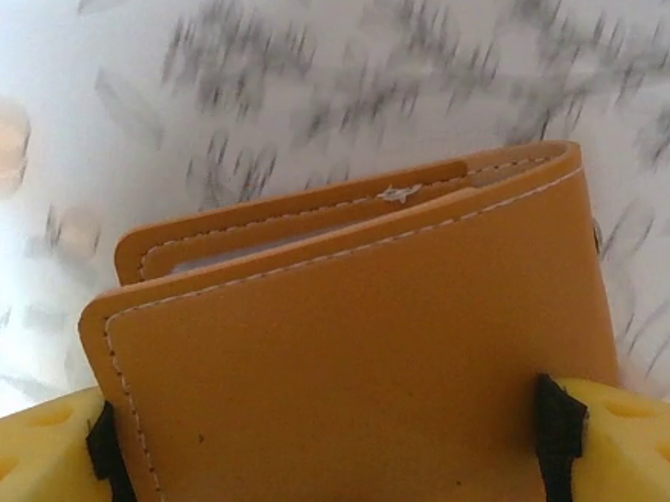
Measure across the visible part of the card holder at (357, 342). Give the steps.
Physical size: about 7.3 cm
Edge pixels: (118, 425), (610, 333)
Size in the image = sqrt((610 - 118)^2 + (425 - 333)^2) = 501 px
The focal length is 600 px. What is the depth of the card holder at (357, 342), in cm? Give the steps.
Distance = focal length * physical size / size in the image = 600 * 7.3 / 501 = 8.7 cm
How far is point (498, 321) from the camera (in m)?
0.084
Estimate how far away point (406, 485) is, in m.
0.084
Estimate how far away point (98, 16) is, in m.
0.092
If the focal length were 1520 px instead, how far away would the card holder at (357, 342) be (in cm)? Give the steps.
Distance = focal length * physical size / size in the image = 1520 * 7.3 / 501 = 22.1 cm
